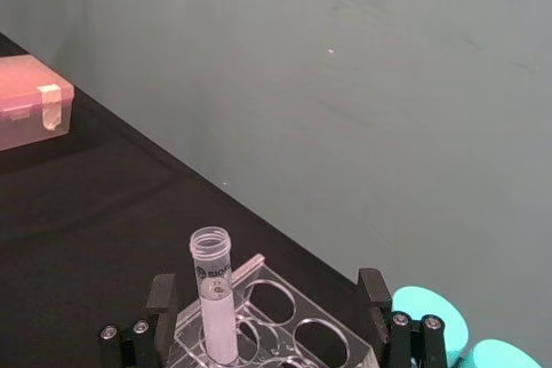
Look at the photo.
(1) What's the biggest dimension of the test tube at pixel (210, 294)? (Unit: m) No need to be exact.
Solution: 0.07 m.
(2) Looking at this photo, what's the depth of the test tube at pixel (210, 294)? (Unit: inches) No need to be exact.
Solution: 8 in.
